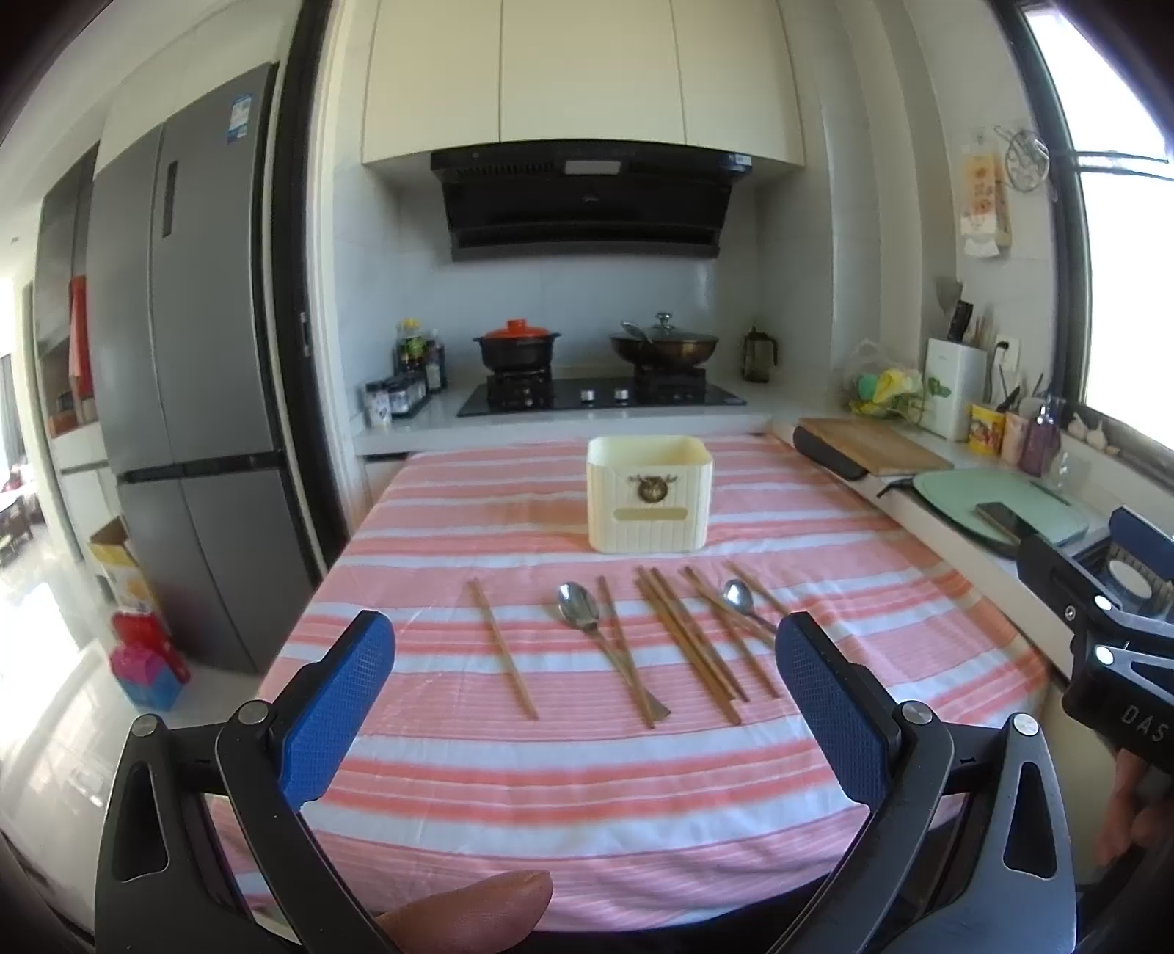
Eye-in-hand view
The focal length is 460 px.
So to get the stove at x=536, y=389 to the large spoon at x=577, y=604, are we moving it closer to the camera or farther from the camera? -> Closer.
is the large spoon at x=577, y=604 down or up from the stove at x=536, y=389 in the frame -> Down.
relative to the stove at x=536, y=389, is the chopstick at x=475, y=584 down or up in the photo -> Down.
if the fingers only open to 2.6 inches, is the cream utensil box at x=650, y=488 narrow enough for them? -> No.
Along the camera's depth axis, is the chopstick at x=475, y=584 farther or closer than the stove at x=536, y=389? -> Closer.
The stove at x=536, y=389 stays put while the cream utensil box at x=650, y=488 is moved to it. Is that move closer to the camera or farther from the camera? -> Farther.
